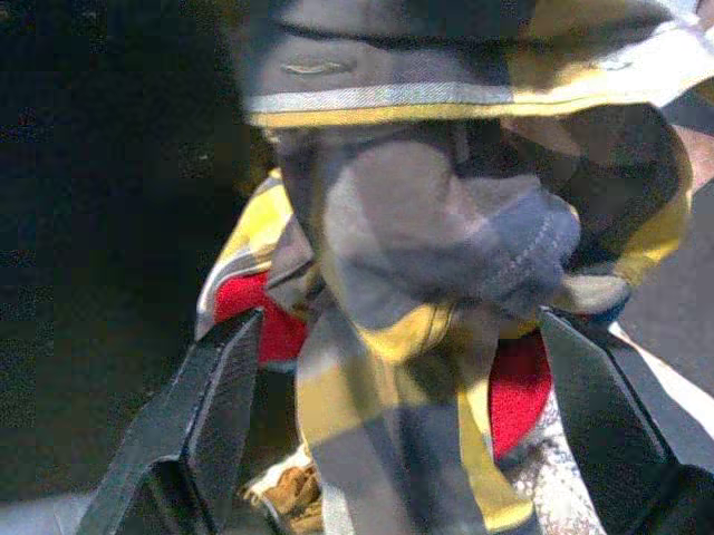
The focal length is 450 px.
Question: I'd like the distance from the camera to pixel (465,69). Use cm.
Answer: 10.7 cm

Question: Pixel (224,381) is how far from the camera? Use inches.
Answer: 3.3 in

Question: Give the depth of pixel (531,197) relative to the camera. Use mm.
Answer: 134 mm

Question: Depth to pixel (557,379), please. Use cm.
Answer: 10.6 cm

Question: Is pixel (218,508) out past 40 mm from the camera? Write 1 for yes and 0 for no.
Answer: 1

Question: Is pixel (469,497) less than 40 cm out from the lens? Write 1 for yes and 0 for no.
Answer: 1

